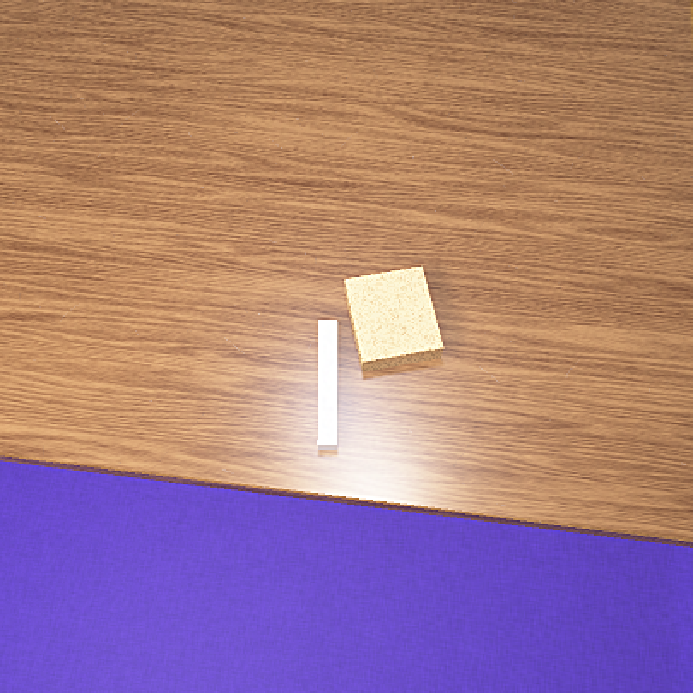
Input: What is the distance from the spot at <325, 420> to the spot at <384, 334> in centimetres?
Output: 12.3 cm
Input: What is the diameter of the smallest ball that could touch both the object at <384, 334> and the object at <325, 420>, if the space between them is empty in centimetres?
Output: 1.8 cm
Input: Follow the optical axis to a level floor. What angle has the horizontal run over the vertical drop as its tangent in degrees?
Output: 26 degrees
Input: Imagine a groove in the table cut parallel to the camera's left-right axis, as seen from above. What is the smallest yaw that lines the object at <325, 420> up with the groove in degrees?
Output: 90 degrees
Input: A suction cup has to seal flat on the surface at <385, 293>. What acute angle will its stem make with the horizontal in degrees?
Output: 90 degrees
